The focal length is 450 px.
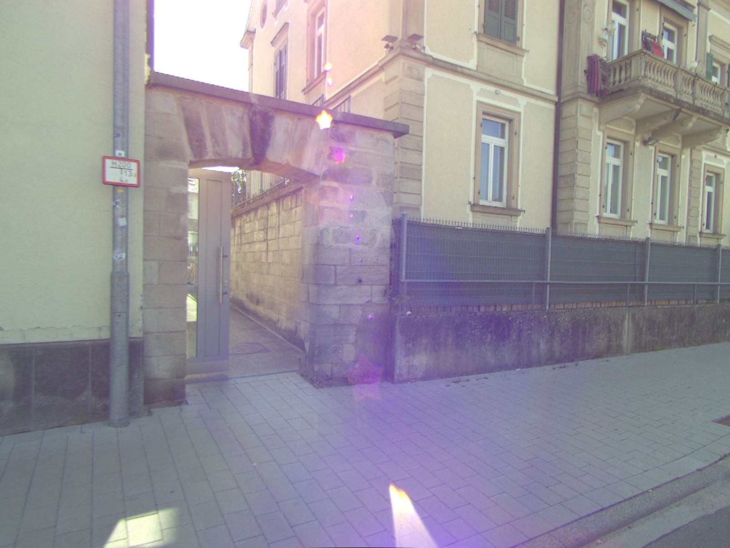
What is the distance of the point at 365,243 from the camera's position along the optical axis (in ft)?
16.5

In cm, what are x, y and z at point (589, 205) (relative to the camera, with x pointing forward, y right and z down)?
(1154, 574, -167)

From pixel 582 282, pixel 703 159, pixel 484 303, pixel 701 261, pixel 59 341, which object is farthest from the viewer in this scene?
pixel 703 159

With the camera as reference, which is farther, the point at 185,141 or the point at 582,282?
the point at 582,282

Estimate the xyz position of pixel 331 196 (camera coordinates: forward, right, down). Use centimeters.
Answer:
(479, -36, -79)

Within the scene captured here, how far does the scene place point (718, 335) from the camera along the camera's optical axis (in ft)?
29.4

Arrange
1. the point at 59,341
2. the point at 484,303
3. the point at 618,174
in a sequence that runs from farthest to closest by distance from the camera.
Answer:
the point at 618,174 → the point at 484,303 → the point at 59,341

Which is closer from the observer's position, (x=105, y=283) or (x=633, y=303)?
(x=105, y=283)

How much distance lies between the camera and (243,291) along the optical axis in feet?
31.5

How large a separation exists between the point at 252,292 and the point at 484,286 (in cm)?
482

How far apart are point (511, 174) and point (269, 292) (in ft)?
21.1

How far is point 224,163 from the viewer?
4696 millimetres

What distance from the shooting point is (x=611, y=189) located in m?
12.5

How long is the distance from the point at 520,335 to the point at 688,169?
1157cm

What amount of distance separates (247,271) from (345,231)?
4942 millimetres

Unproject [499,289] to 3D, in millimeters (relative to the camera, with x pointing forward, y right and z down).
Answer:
(6108, 1828, 200)

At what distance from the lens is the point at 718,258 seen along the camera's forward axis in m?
9.24

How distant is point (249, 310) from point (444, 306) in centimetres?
498

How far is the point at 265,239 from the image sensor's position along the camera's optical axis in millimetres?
8054

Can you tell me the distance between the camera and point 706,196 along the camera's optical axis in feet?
51.6

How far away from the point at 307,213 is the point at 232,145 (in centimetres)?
101

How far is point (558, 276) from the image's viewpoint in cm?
674

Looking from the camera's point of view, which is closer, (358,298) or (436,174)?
(358,298)
